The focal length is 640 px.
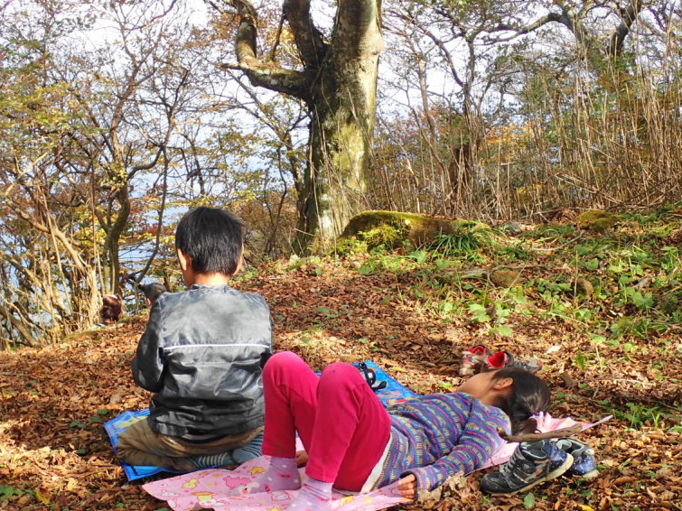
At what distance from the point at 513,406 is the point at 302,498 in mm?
906

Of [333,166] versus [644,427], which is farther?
[333,166]

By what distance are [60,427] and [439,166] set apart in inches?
166

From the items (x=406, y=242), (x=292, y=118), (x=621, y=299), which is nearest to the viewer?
(x=621, y=299)

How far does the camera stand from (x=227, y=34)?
11057 mm

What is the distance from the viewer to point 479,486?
8.02ft

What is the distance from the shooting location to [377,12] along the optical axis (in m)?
7.70

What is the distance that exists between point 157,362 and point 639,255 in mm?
4002

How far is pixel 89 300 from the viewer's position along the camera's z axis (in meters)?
7.43

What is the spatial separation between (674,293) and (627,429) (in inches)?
78.9

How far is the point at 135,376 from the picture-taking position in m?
2.62

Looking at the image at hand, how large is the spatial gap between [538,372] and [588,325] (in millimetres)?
932

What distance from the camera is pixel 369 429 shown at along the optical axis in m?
2.26

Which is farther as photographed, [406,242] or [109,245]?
[109,245]

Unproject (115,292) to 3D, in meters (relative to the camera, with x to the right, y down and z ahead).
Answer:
(-3.47, 0.56, 9.61)

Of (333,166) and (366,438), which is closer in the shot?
(366,438)

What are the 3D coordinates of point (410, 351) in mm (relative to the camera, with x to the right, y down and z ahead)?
(459, 642, 4293)

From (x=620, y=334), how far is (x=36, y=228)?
23.0 feet

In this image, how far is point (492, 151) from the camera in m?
7.05

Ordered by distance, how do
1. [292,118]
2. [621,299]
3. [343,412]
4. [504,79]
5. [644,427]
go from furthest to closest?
[504,79] > [292,118] > [621,299] > [644,427] > [343,412]

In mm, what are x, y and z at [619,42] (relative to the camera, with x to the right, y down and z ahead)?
(5296, -4064, 12642)

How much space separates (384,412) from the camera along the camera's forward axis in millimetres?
2316

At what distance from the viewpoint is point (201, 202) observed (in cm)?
1126
